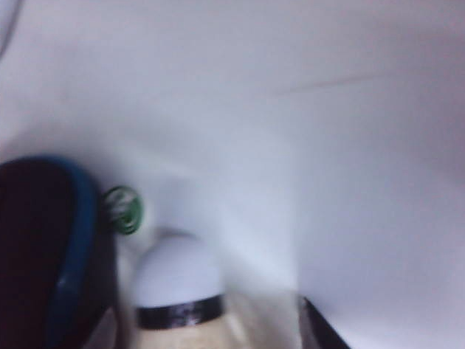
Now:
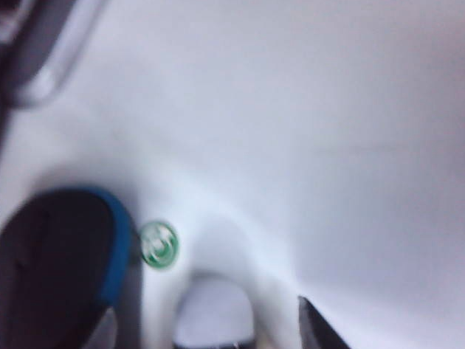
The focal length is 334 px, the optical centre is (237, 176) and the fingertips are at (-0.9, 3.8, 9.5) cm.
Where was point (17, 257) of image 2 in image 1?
out of view
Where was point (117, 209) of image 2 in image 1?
[79, 178]
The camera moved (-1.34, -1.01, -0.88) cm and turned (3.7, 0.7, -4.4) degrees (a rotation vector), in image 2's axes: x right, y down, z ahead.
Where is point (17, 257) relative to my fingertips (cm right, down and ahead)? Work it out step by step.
In image 1: out of view, so can't triangulate
Depth by eye ≈ 11.2 cm
Right of the camera = (x − centre x) × depth / focal length = (17 − 237) × 11.2 / 334 = -7.4 cm
Down from the camera = (y − centre y) × depth / focal length = (257 − 176) × 11.2 / 334 = 2.7 cm
From the fingertips = (right, down, depth) − fingertips = (-7.4, 2.7, 11.2) − (-0.9, 3.8, 9.5) = (-6.5, -1.1, 1.7) cm
Between the fingers? no
